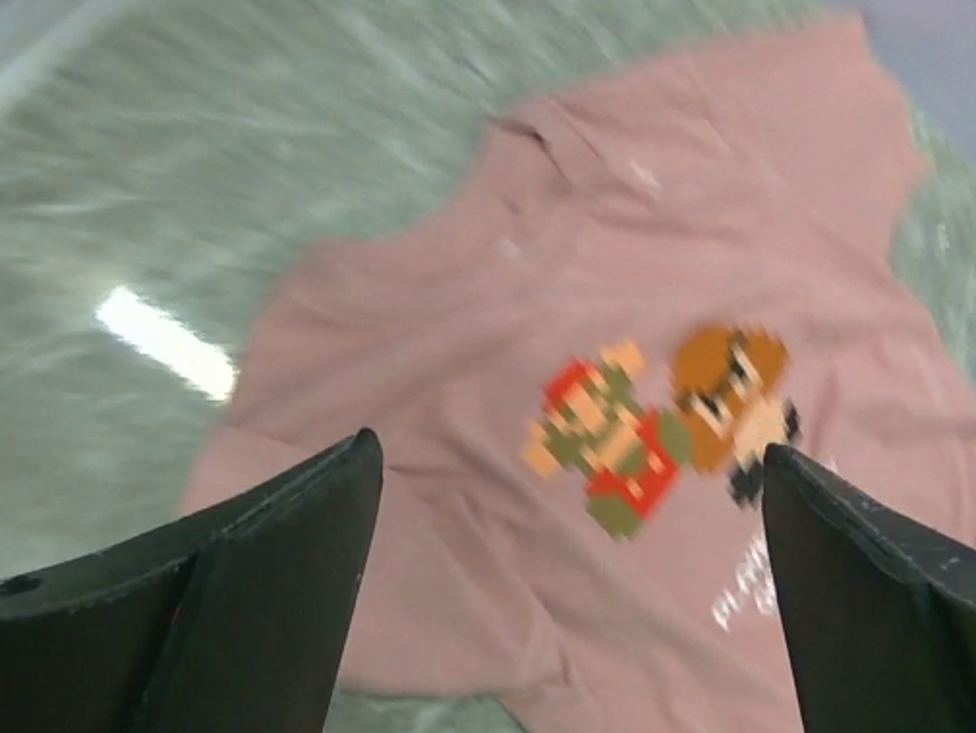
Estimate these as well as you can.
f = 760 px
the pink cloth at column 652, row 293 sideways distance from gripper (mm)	right 35
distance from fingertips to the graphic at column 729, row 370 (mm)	348
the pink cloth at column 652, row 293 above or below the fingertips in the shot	above
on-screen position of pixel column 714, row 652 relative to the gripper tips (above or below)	below
